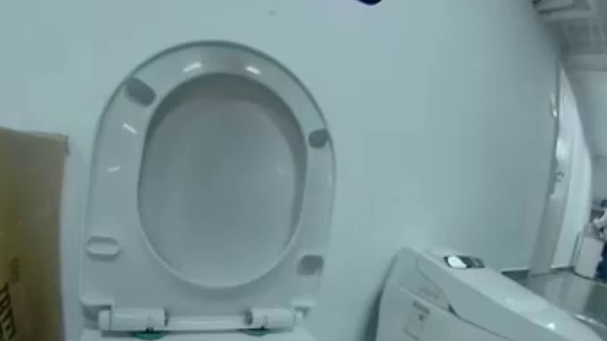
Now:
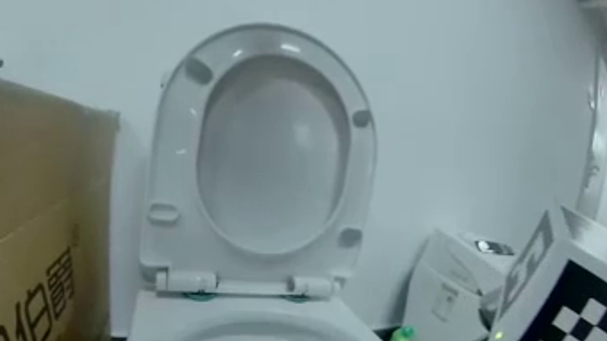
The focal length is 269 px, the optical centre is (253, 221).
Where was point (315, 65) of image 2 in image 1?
[267, 83]
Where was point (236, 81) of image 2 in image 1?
[180, 103]
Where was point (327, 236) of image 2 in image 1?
[286, 264]
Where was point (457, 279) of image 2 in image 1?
[428, 296]
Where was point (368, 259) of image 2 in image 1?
[332, 285]
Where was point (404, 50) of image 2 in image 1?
[364, 68]
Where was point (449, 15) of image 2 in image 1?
[409, 32]
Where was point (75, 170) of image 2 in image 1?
[12, 201]
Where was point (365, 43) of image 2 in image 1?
[324, 62]
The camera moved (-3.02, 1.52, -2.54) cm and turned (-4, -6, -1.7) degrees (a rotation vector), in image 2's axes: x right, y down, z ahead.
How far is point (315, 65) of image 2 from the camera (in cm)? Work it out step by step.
In image 1: (267, 83)
Lens distortion: too large to triangulate
Depth by eye ≈ 36.4 cm
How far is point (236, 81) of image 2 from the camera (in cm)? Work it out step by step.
In image 1: (180, 103)
Lens distortion: too large to triangulate
Depth by eye ≈ 34.7 cm
